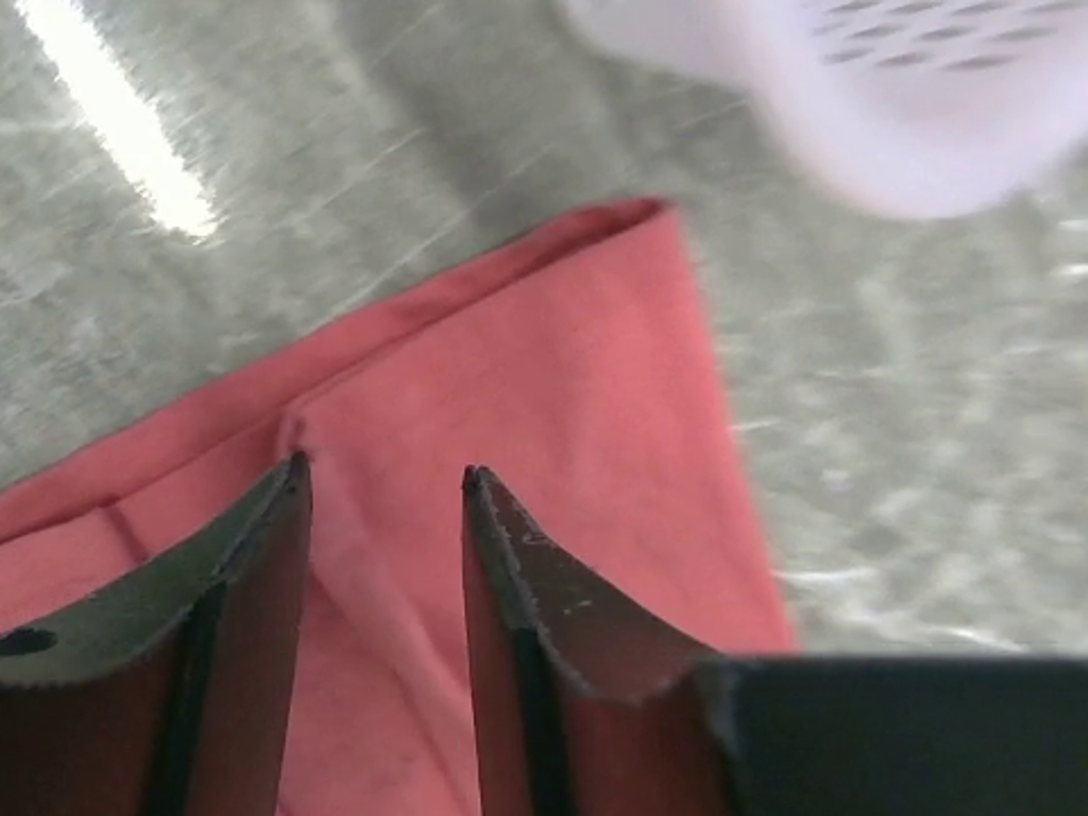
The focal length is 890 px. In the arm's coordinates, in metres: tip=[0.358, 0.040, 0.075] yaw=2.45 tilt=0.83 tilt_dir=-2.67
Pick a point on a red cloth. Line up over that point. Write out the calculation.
Red cloth: pixel (551, 361)
Going straight down, the gripper lands at: (288, 416)
Gap right in the image ≈ 0.069 m
Gap up in the image ≈ 0.011 m
Image right, in the arm's axes = (cos(yaw), sin(yaw)) = (cos(2.45), sin(2.45)) = (-0.770, 0.638)
Image up, in the arm's axes = (-sin(yaw), cos(yaw)) = (-0.638, -0.770)
Move = gap right × image right + gap up × image up = 0.069 × (-0.770, 0.638) + 0.011 × (-0.638, -0.770) = (-0.060, 0.036) m
Goal = tip + move = (0.358, 0.040) + (-0.060, 0.036) = (0.298, 0.076) m
Length of the move = √((-0.060)² + 0.036²) = 0.070 m
Lined up to begin with (within 0.02 m)? 0.070 ≥ 0.02, so no
